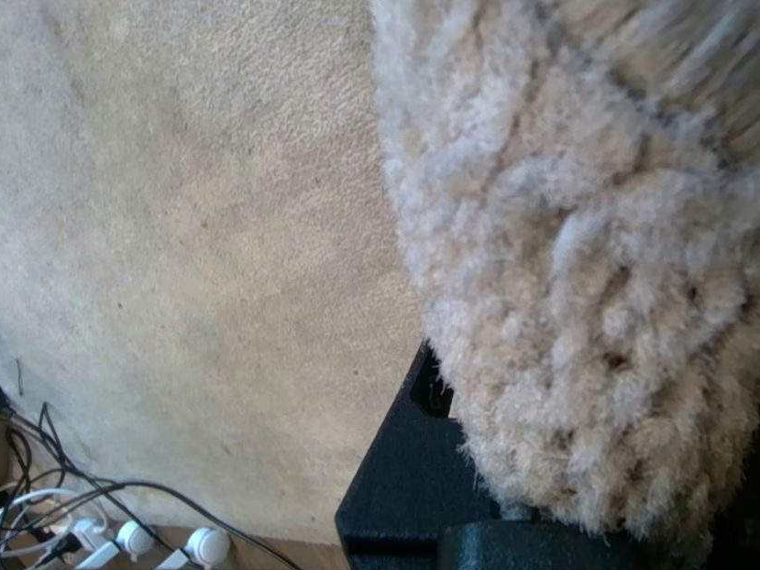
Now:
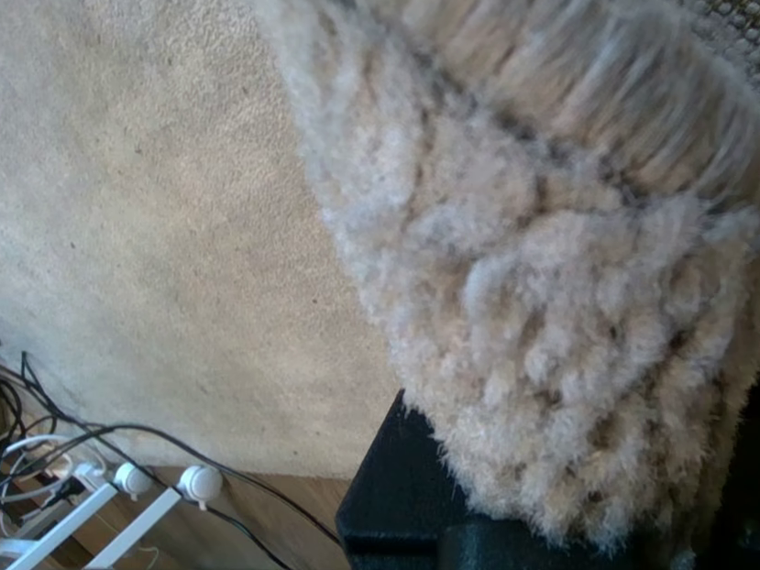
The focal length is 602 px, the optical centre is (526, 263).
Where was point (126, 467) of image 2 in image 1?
[129, 526]
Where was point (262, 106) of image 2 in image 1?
[331, 195]
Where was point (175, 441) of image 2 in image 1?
[188, 501]
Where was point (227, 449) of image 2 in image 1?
[241, 511]
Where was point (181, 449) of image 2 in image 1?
[192, 509]
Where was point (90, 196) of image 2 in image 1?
[147, 261]
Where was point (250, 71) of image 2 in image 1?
[324, 165]
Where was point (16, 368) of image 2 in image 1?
[33, 419]
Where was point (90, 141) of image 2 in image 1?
[158, 213]
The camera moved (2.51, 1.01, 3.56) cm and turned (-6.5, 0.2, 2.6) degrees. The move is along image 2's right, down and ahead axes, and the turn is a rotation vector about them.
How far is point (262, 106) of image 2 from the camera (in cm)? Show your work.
Same point in image 1: (331, 195)
Lens distortion: small
Corrected for the turn = (331, 195) rotated by (6.5, -0.2, -2.6) degrees = (320, 134)
Disparity in x = 320 - 262 = 58 px
Pixels from centre = 320 - 526 = -206 px
Depth = (focal length * move right - pixels from centre * move ahead) / disparity = (602 * 2.51 - (-206) * 3.56) / 58 = (1511.02 - (-733.36)) / 58 = 2244.38 / 58 = 38.7 cm
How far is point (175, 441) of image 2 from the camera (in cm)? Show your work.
Same point in image 1: (188, 501)
Lens distortion: small
Corrected for the turn = (188, 501) rotated by (6.5, -0.2, -2.6) degrees = (207, 440)
Disparity in x = 207 - 175 = 32 px
Pixels from centre = 207 - 526 = -319 px
Depth = (focal length * move right - pixels from centre * move ahead) / disparity = (602 * 2.51 - (-319) * 3.56) / 32 = (1511.02 - (-1135.64)) / 32 = 2646.66 / 32 = 82.7 cm
